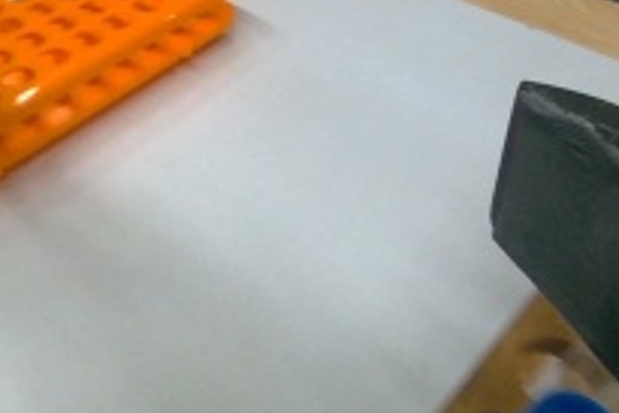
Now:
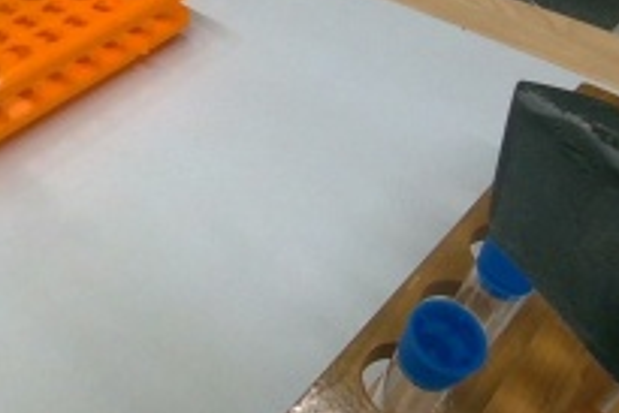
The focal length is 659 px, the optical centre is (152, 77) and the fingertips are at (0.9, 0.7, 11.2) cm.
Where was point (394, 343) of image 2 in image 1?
out of view
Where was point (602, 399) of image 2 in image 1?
out of view
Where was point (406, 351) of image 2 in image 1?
out of view
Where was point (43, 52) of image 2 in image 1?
[82, 56]
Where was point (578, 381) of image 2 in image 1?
out of view
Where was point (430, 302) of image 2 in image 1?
[553, 394]
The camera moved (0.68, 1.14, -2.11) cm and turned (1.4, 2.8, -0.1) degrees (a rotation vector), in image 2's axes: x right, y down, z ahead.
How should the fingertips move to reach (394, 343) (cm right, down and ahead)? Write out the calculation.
Same point in image 1: out of view, so can't triangulate
Depth ≈ 18.4 cm
Right of the camera = (x - centre x) · depth / focal length = (394 - 152) · 18.4 / 659 = 6.8 cm
Down from the camera = (y - centre y) · depth / focal length = (343 - 77) · 18.4 / 659 = 7.4 cm
Offset = (right, down, depth) - fingertips = (6.8, 7.4, 18.4) - (0.9, 0.7, 11.2) = (5.9, 6.7, 7.2) cm
Would closing now pinch that exact spot? no
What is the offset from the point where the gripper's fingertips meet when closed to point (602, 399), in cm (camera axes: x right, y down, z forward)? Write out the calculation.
Same point in image 1: out of view, so can't triangulate
Depth ≈ 18.1 cm
Right of the camera ≈ 12.5 cm
Down from the camera ≈ 9.0 cm
Offset = (right, down, depth) - fingertips = (12.5, 9.0, 18.1) - (0.9, 0.7, 11.2) = (11.6, 8.3, 6.9) cm
Would closing now pinch that exact spot? no
